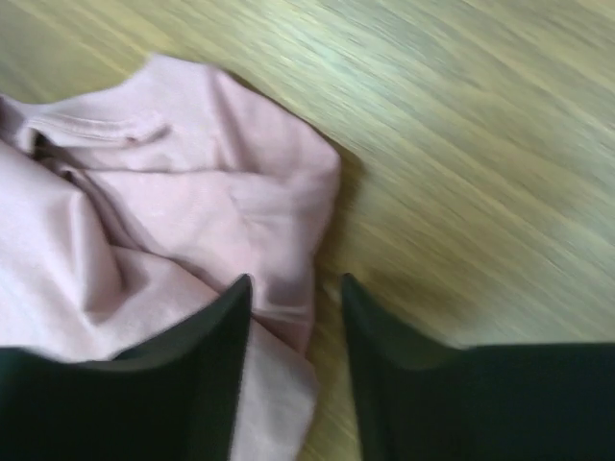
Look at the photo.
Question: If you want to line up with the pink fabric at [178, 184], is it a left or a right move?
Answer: Should be left.

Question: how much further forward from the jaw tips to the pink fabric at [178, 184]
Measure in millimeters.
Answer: Around 50 mm to go.

